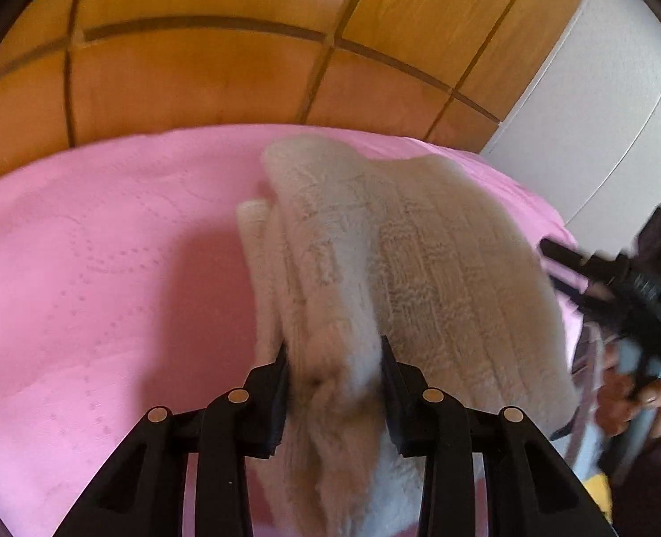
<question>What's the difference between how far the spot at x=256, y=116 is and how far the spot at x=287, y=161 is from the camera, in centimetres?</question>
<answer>24.9 cm more distance.</answer>
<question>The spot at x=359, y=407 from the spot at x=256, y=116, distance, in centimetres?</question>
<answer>They're about 44.7 cm apart.</answer>
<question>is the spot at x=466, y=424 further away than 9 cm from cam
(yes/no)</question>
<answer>No</answer>
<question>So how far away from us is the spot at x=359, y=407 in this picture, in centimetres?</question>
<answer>9.4 cm from the camera.</answer>
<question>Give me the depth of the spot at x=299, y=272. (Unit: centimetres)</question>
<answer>I'd say 12.0 cm.</answer>
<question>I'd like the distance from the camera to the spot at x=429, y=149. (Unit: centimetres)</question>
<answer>Approximately 59.1 cm.</answer>
